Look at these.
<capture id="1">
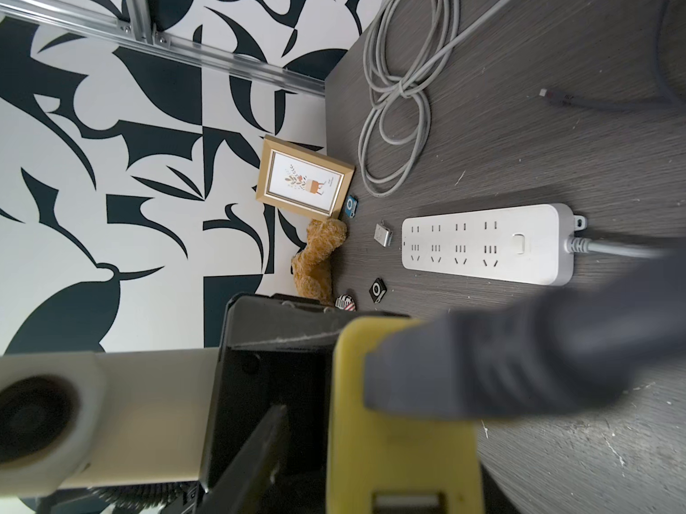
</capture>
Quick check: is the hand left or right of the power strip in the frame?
left
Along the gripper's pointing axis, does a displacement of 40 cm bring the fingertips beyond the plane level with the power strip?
Yes.
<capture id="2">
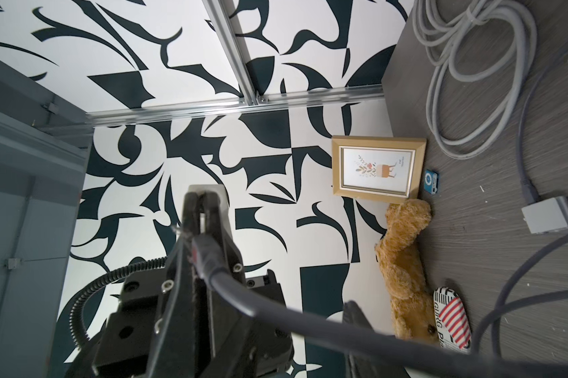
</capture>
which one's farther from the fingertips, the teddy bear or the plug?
teddy bear
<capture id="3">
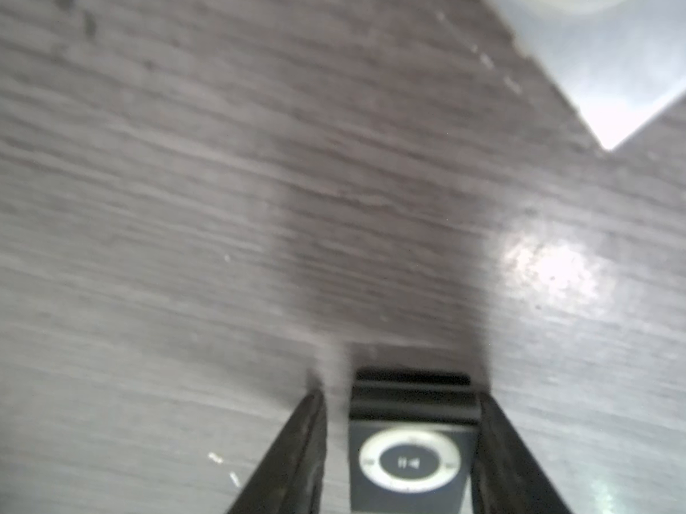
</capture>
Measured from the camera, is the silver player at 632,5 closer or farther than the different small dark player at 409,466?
closer
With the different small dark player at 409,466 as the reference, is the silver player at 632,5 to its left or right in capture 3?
right
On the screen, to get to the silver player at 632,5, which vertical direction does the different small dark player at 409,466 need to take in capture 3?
up
